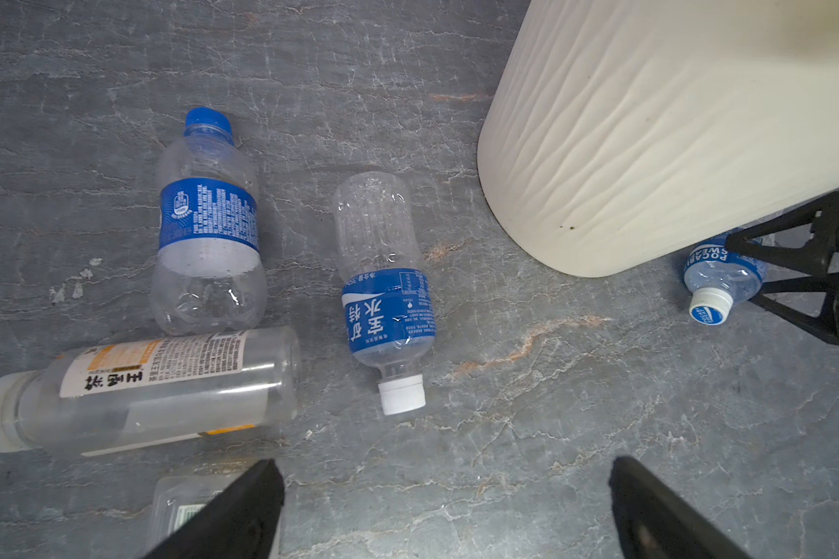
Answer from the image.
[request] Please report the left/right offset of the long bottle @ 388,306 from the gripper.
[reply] For the long bottle @ 388,306: 1.2 in to the left.
